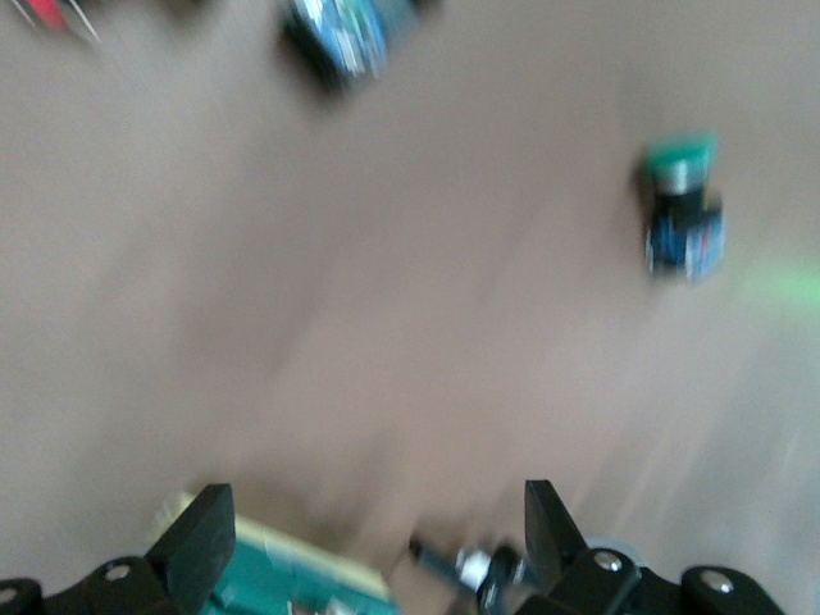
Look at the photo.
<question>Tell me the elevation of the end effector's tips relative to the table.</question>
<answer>about 7.8 centimetres</answer>
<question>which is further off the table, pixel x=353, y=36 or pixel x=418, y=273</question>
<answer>pixel x=353, y=36</answer>
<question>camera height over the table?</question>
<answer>about 21.3 centimetres</answer>
